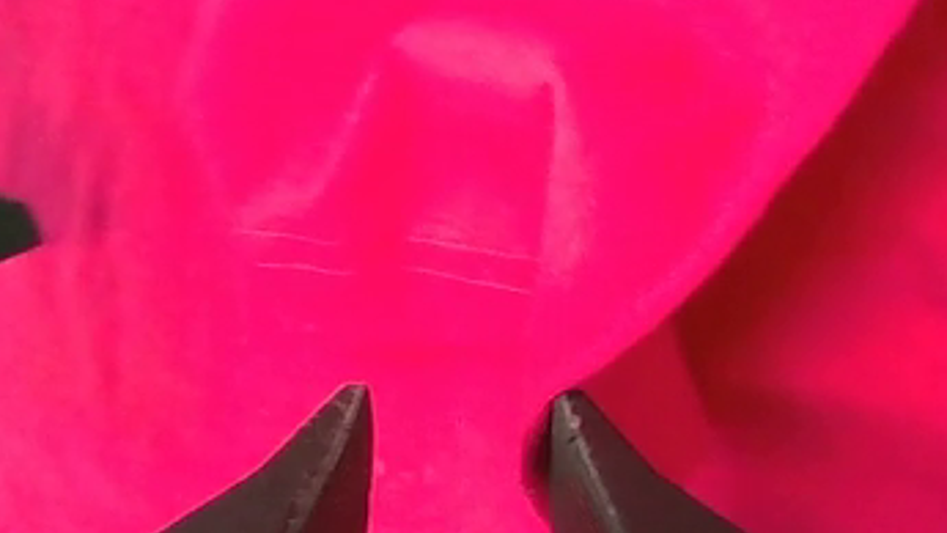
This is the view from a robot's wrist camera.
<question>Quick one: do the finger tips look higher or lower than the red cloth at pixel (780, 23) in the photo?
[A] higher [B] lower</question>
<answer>[B]</answer>
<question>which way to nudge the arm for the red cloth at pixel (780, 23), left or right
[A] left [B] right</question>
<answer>[B]</answer>
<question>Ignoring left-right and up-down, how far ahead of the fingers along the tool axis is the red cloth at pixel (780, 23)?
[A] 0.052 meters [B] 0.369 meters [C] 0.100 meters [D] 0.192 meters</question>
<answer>[A]</answer>
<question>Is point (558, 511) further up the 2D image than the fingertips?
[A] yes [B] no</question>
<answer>[B]</answer>
